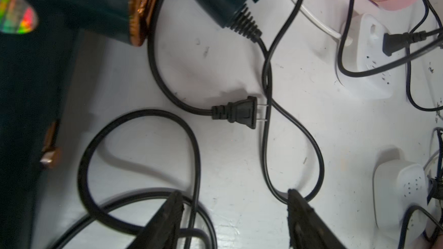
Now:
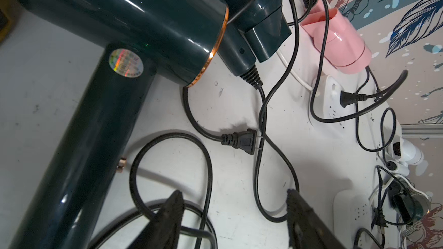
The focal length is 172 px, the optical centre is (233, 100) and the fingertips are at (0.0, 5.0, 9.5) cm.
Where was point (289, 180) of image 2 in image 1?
[310, 156]
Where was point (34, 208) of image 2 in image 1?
out of view
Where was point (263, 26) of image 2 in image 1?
out of view
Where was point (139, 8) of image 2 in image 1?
out of view
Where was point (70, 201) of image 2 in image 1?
out of view
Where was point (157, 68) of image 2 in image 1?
[77, 21]
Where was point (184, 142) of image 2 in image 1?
[160, 120]
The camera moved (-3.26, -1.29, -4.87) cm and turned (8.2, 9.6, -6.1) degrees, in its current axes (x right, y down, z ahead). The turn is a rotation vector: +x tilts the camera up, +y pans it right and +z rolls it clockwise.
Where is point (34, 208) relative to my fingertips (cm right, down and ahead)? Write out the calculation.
In image 1: out of view, so can't triangulate
Depth ≈ 8.5 cm
Right of the camera ≈ -9.9 cm
Down from the camera ≈ 5.0 cm
Offset = (right, down, depth) - fingertips = (-9.9, 5.0, 8.5) - (0.0, 5.0, 9.5) = (-9.9, 0.0, -1.0) cm
Between the fingers? no
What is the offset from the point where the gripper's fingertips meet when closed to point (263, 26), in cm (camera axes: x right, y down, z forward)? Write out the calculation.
In image 1: out of view, so can't triangulate
Depth ≈ 19.6 cm
Right of the camera ≈ 3.4 cm
Down from the camera ≈ -8.0 cm
Offset = (right, down, depth) - fingertips = (3.4, -8.0, 19.6) - (0.0, 5.0, 9.5) = (3.4, -13.0, 10.1) cm
Between the fingers? no
